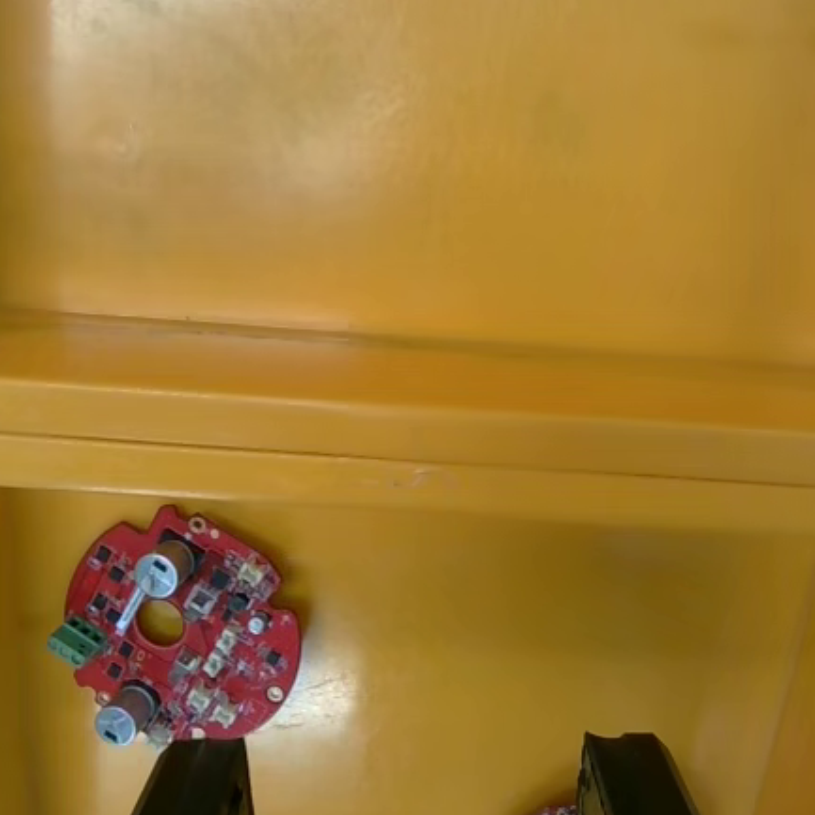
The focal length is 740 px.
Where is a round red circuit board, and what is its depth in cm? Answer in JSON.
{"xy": [217, 674], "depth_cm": 27.1}
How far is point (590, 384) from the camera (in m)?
0.22
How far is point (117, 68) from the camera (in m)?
0.23
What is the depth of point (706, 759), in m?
0.30
